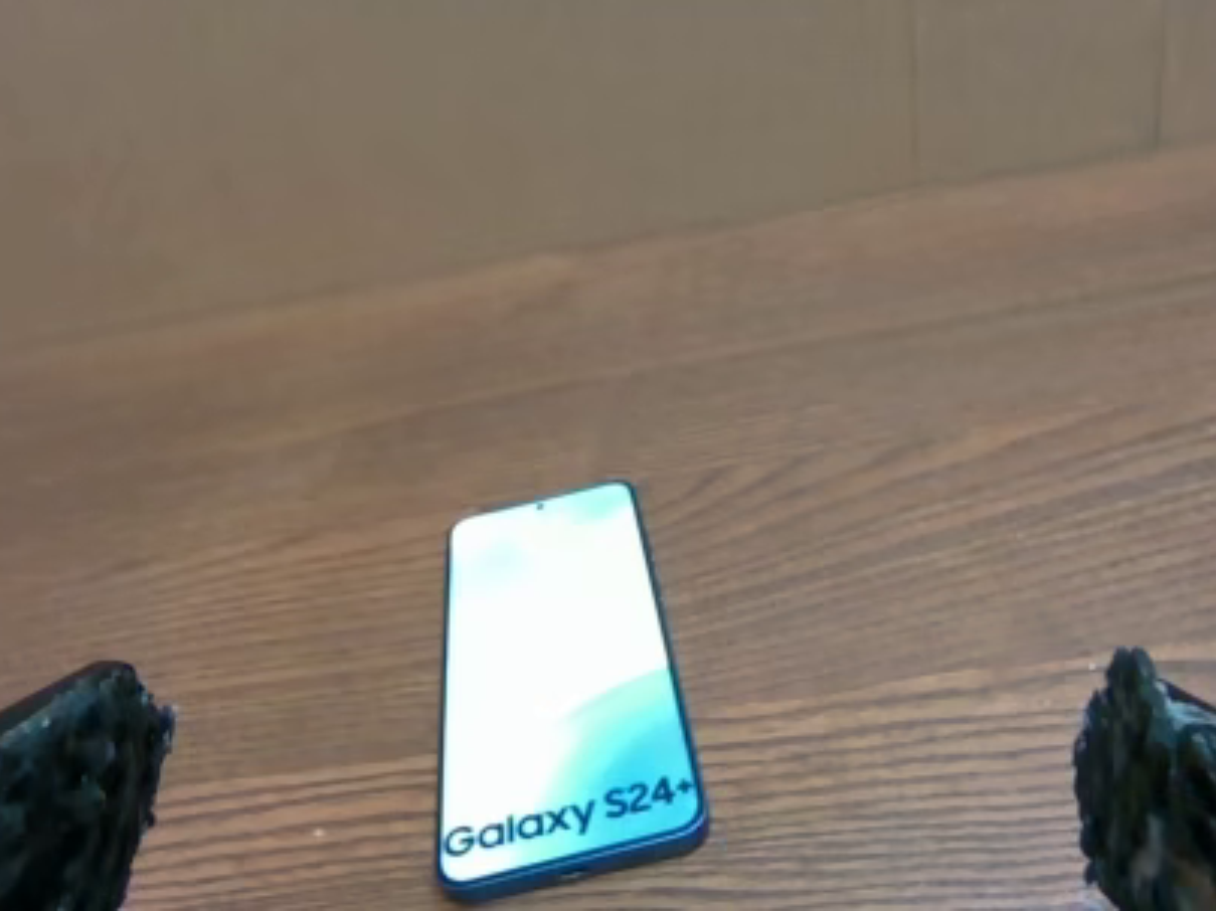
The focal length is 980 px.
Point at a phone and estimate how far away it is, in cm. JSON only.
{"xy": [565, 764], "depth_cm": 28.4}
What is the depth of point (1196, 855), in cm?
8.0
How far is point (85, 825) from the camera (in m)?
0.084
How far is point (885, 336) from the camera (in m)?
0.468
